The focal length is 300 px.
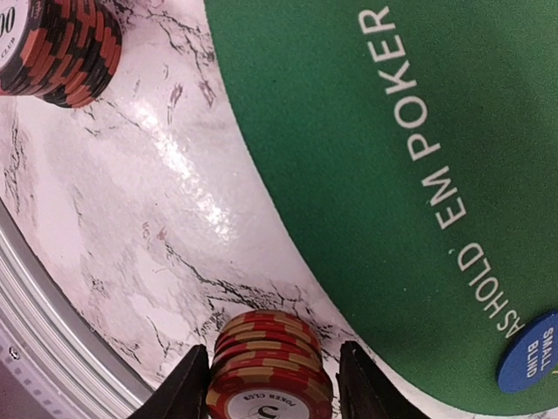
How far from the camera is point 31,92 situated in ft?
0.21

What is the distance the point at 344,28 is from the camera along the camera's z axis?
74 mm

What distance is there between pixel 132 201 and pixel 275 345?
67 millimetres

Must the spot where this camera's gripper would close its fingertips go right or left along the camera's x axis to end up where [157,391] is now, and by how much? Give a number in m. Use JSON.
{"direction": "left", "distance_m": 0.031}

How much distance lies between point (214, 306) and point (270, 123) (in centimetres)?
6.6

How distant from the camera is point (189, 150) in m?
0.09

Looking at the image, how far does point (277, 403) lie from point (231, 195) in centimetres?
6.5

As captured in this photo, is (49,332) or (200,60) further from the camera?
(49,332)

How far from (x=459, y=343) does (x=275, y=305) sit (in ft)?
0.25

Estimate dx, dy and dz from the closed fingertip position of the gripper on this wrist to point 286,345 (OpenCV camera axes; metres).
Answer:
(0.003, -0.010, -0.009)

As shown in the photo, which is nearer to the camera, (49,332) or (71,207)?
(71,207)

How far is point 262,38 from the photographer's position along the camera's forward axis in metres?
0.08

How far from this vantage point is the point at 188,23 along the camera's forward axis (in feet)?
0.26

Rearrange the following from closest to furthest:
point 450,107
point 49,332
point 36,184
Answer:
1. point 450,107
2. point 36,184
3. point 49,332

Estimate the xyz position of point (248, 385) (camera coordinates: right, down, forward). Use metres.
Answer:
(-0.007, 0.050, 0.074)

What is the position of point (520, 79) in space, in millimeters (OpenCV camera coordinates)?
(83, -42, 70)

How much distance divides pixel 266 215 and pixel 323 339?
52 mm

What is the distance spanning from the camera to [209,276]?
10.0 centimetres

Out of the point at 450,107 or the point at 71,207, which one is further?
the point at 71,207

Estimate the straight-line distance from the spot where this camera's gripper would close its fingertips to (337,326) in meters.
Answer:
0.03

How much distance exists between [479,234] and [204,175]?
9.3 centimetres

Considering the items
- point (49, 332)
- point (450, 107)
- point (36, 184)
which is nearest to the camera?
point (450, 107)

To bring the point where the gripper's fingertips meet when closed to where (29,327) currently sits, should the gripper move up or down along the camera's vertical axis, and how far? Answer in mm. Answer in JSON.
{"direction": "down", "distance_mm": 20}

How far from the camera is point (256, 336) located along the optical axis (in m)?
0.09

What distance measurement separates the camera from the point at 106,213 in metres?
0.10

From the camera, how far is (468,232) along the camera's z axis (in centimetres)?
8.5

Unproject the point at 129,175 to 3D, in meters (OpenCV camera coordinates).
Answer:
(-0.048, -0.011, 0.094)
